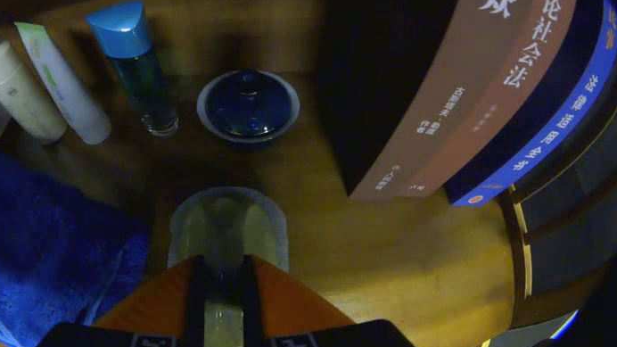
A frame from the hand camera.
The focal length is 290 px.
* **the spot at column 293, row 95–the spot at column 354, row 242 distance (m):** 0.135
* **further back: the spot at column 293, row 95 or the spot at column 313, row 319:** spot at column 293, row 95
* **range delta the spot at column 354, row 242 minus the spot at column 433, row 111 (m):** 0.090
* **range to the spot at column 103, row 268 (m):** 0.132
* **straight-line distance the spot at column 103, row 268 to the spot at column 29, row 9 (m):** 0.288
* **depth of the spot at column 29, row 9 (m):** 0.136
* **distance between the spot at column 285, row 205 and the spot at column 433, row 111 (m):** 0.137
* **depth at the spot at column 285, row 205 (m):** 0.222
